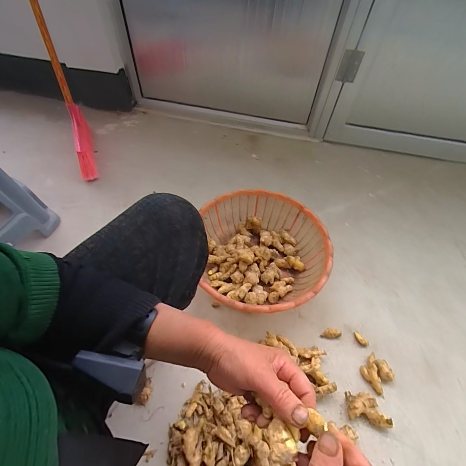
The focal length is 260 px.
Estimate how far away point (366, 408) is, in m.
0.528
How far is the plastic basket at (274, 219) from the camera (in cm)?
69.4
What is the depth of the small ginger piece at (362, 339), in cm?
62.2
